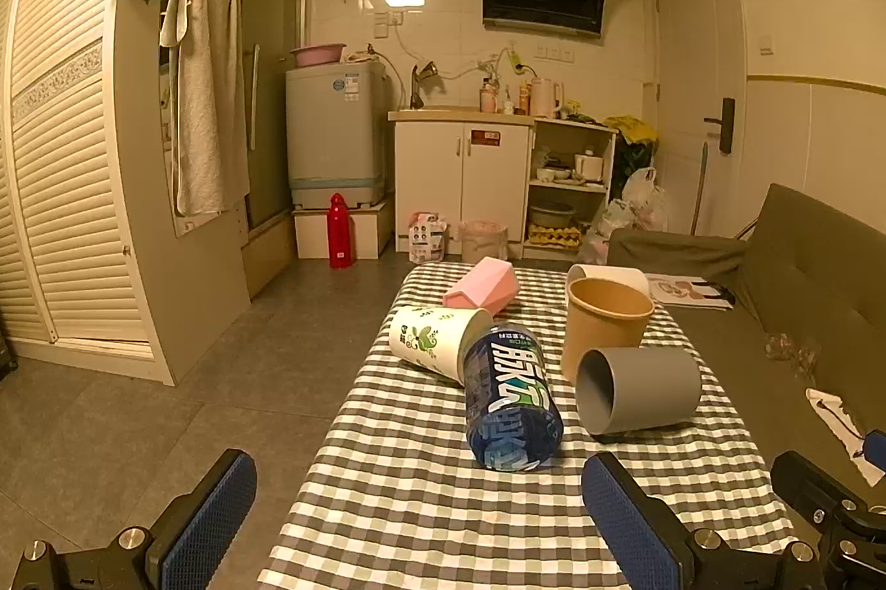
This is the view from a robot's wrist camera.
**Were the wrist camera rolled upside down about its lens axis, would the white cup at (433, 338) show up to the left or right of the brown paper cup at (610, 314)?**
right

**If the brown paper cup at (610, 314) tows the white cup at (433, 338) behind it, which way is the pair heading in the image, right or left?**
right

